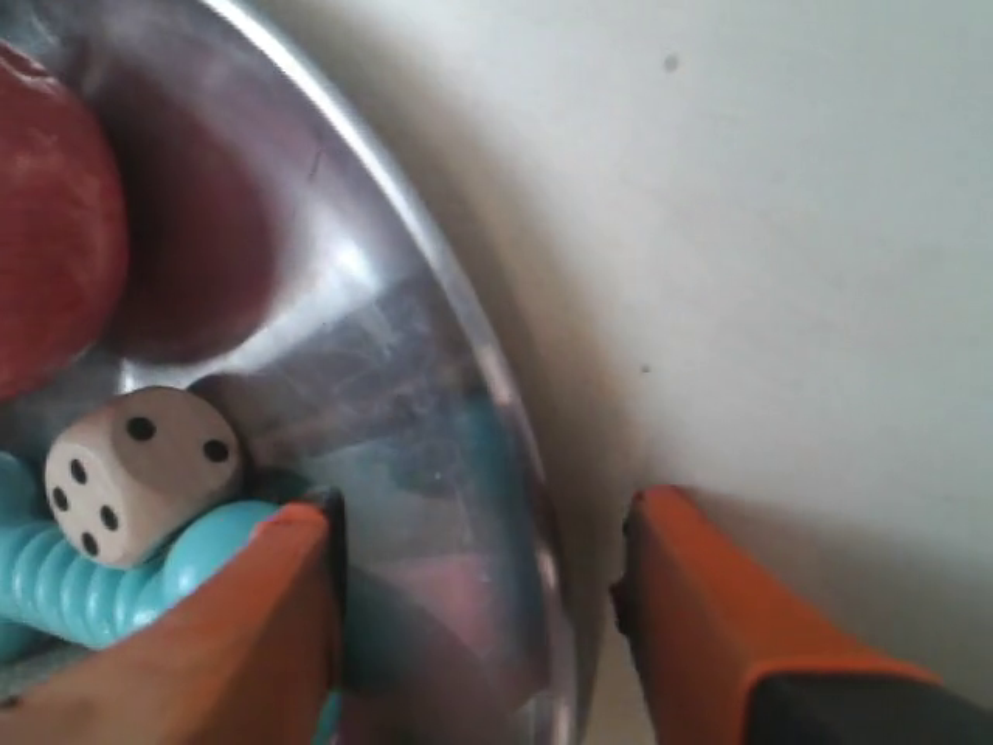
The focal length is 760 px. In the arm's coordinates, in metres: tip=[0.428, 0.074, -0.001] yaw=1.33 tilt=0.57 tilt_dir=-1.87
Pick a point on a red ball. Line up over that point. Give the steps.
Red ball: pixel (64, 228)
Where the gripper would land: (516, 521)
Offset right in the picture ≈ -0.082 m
Offset up in the picture ≈ 0.042 m
Picture right, in the arm's axes = (cos(yaw), sin(yaw)) = (cos(1.33), sin(1.33)) = (0.238, 0.971)
Picture up, in the arm's axes = (-sin(yaw), cos(yaw)) = (-0.971, 0.238)
Move = offset right × picture right + offset up × picture up = -0.082 × (0.238, 0.971) + 0.042 × (-0.971, 0.238) = (-0.060, -0.070) m
Target = tip + move = (0.428, 0.074) + (-0.060, -0.070) = (0.368, 0.004) m
Length of the move = √((-0.060)² + (-0.070)²) = 0.092 m
Already lined up (within 0.02 m)? 0.092 ≥ 0.02, so no
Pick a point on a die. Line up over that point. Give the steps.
Die: pixel (152, 458)
Where the gripper would land: (516, 521)
Offset right in the picture ≈ -0.066 m
Offset up in the picture ≈ 0.000 m
Picture right, in the arm's axes = (cos(yaw), sin(yaw)) = (cos(1.33), sin(1.33)) = (0.238, 0.971)
Picture up, in the arm's axes = (-sin(yaw), cos(yaw)) = (-0.971, 0.238)
Move = offset right × picture right + offset up × picture up = -0.066 × (0.238, 0.971) + 0.000 × (-0.971, 0.238) = (-0.016, -0.064) m
Target = tip + move = (0.428, 0.074) + (-0.016, -0.064) = (0.412, 0.010) m
Length of the move = √((-0.016)² + (-0.064)²) = 0.066 m
Already lined up (within 0.02 m)? 0.066 ≥ 0.02, so no
